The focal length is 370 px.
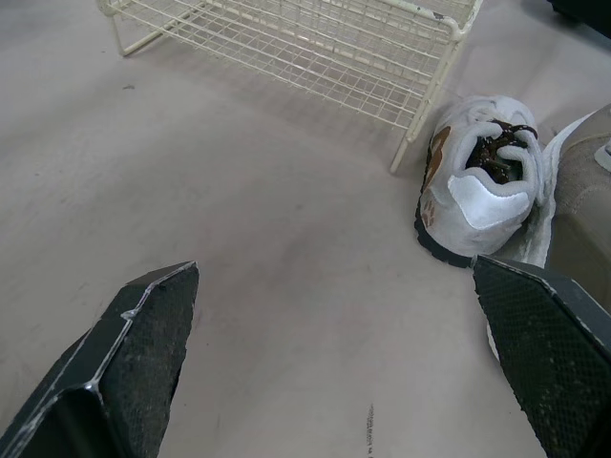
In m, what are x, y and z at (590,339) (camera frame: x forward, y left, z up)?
(0.061, -0.047, -0.018)

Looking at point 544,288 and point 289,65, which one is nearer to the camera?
point 544,288

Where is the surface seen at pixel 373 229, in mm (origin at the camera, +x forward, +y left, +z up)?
(239, -44, 1)

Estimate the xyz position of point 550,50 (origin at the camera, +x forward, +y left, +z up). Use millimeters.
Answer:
(390, -261, 191)

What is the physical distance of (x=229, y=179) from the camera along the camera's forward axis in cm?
24.7

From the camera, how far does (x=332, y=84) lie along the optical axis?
30.5 centimetres

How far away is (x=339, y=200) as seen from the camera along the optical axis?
0.249m

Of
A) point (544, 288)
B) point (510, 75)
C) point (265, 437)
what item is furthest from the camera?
point (510, 75)

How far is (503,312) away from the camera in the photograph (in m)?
0.086

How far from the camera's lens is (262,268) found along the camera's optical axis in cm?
21.4

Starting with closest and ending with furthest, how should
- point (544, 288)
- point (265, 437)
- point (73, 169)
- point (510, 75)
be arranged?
point (544, 288), point (265, 437), point (73, 169), point (510, 75)

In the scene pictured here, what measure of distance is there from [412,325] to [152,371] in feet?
0.538

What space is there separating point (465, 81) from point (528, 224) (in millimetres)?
169

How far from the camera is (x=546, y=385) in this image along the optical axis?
0.235 feet

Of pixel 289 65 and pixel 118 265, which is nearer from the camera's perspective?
pixel 118 265

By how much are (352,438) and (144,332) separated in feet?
0.455

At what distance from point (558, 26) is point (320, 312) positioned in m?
0.452

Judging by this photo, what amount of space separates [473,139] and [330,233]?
101 millimetres

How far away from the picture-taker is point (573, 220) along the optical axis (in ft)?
0.640

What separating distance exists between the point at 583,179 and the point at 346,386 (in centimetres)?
17.0

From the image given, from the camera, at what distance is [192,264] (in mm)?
98

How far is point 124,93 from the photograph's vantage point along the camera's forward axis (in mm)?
279

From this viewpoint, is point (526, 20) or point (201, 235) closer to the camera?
point (201, 235)
